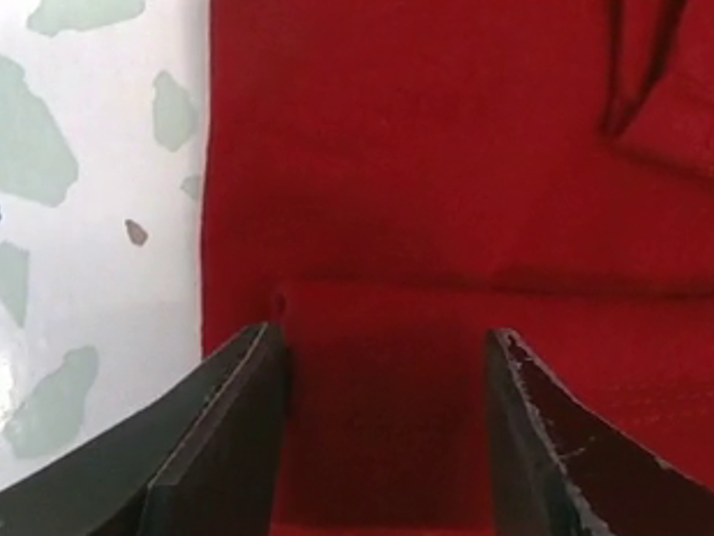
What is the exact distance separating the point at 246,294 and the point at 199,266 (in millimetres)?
11

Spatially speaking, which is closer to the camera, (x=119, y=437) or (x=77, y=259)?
(x=119, y=437)

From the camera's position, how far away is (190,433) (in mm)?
100

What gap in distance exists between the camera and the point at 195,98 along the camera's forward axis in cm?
16.5

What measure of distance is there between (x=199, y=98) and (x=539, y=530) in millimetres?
111

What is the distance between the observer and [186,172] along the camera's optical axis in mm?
168

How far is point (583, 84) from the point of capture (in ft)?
0.543

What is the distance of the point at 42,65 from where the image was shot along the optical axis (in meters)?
0.159

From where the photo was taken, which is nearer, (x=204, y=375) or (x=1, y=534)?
(x=1, y=534)

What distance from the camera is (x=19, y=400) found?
172 millimetres

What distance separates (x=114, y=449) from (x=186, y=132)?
0.083 meters

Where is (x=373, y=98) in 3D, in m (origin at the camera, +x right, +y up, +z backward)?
(0.003, 0.031, -0.161)

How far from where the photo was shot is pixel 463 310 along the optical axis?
0.534 ft

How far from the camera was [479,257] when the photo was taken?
16.9 centimetres

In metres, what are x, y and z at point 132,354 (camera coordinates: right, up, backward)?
(-0.042, -0.016, -0.174)

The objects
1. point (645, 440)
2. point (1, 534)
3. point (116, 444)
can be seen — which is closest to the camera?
point (1, 534)

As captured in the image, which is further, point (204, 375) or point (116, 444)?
point (204, 375)

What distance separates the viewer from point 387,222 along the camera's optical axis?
0.165 meters

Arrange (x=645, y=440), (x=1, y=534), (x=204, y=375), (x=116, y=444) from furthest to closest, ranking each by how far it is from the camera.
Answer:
(x=645, y=440) > (x=204, y=375) > (x=116, y=444) > (x=1, y=534)

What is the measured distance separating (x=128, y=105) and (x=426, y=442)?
0.262 ft

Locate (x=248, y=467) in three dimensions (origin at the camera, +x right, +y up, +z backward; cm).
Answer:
(-1.3, -2.5, -11.6)
